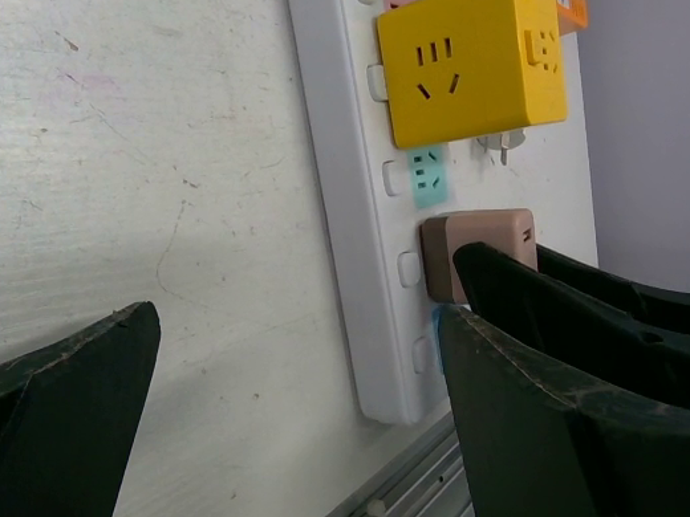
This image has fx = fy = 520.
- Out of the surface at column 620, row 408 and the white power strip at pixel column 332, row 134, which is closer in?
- The surface at column 620, row 408 is nearer the lens.
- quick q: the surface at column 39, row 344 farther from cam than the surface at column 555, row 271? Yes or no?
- No.
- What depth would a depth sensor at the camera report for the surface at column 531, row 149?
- That's 46.0 cm.
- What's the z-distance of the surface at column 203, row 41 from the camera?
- Looks like 19.3 cm.
